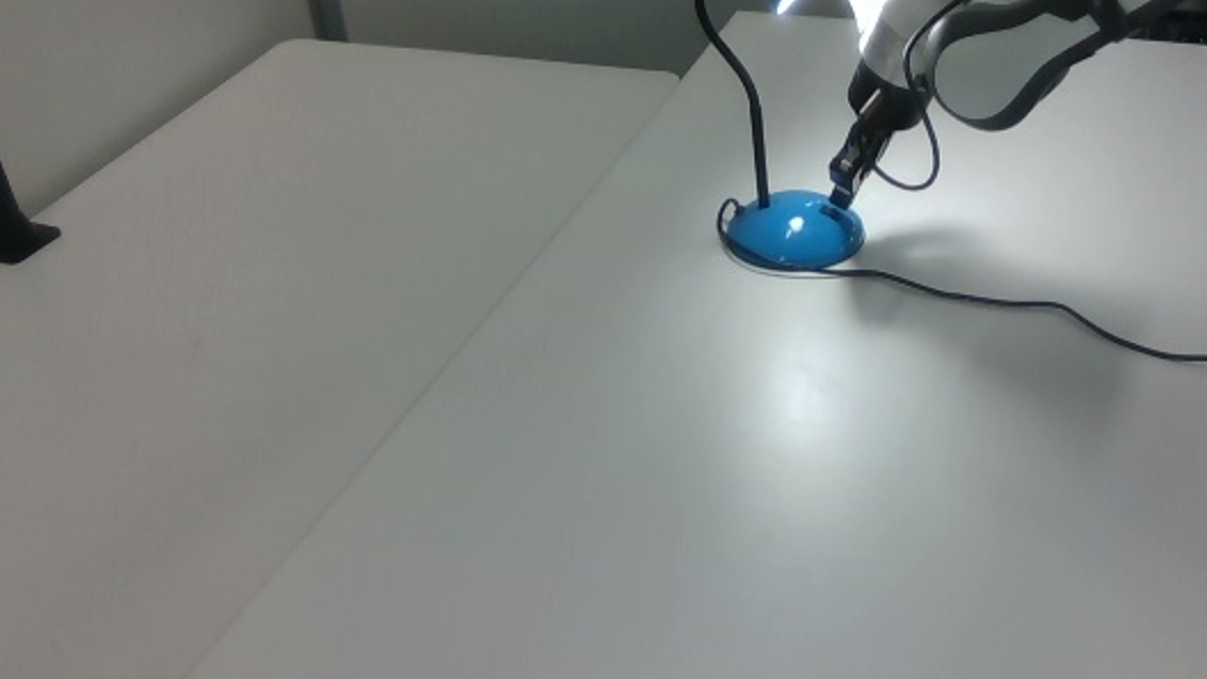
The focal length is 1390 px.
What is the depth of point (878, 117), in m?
1.26
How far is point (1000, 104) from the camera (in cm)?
107.8
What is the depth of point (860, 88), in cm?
125.9
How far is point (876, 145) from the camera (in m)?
1.31
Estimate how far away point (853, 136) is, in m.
1.28
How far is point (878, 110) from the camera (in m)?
1.26
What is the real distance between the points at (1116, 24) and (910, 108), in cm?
26.7
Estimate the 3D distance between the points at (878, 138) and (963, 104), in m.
0.21
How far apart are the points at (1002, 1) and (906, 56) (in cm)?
13.4
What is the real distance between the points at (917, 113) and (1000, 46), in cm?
21.3
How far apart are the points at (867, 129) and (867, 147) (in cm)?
1.8
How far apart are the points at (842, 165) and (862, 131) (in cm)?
3.6
